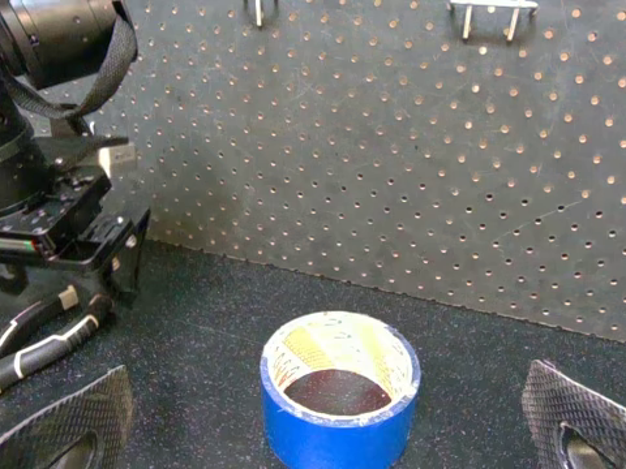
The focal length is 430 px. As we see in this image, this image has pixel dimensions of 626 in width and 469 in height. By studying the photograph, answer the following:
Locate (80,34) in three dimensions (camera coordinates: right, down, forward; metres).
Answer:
(-0.124, -0.107, 0.232)

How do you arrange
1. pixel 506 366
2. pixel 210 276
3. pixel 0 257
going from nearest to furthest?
pixel 0 257 < pixel 506 366 < pixel 210 276

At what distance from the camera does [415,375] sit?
0.234 metres

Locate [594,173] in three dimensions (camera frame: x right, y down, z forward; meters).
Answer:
(0.200, -0.043, 0.294)

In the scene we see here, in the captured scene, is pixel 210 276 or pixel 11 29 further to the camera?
pixel 210 276

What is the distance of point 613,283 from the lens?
31.8 centimetres

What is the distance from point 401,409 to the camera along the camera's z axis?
21.7cm

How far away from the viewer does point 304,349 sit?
28.4cm

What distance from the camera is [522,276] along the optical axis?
0.341 metres

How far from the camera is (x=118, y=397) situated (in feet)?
0.299

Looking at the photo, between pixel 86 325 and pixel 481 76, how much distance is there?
343 millimetres

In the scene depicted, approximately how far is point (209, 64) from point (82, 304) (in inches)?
8.96

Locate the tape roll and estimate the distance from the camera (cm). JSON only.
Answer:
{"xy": [341, 391], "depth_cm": 29.0}

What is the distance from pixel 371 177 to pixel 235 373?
0.185 metres

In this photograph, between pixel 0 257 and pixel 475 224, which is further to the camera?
pixel 475 224

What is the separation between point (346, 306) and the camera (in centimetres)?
37.0

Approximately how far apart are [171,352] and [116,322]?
0.203ft

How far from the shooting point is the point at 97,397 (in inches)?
3.26
